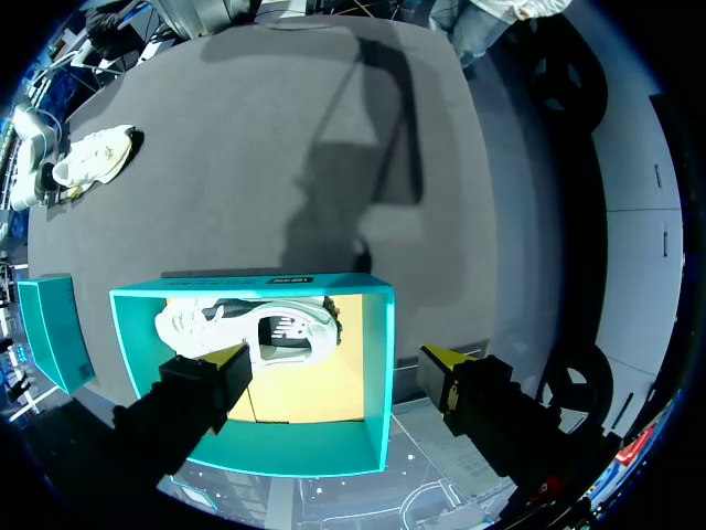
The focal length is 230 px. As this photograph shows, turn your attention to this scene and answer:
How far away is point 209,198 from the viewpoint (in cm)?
33.1

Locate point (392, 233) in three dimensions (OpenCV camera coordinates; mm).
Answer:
(75, -49, 368)

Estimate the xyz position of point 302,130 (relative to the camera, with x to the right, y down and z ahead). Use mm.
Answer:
(-71, -222, 340)

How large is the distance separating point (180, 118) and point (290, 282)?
0.408m

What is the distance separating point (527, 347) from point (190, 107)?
3.075ft

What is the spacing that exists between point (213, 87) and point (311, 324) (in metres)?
0.480

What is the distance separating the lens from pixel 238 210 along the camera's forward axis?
0.339m

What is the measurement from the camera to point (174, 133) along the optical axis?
12.20 inches

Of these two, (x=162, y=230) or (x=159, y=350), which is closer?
(x=159, y=350)

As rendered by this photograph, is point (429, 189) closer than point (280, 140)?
No

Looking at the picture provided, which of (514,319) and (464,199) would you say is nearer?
(464,199)

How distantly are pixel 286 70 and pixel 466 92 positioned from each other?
388mm

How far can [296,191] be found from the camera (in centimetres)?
34.7

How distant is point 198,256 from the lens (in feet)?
1.101

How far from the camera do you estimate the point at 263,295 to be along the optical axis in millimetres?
217

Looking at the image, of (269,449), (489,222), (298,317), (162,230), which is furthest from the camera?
(489,222)

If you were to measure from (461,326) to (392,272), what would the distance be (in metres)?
0.182

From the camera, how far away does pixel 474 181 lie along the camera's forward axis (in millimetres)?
381

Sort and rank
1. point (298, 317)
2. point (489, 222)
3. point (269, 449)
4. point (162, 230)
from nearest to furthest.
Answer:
point (298, 317) < point (269, 449) < point (162, 230) < point (489, 222)

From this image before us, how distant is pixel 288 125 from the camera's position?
1.104 ft

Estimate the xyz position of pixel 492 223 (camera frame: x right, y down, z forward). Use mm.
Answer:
(291, -80, 391)

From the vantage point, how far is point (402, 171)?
1.192 feet

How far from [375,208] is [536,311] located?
47.6cm
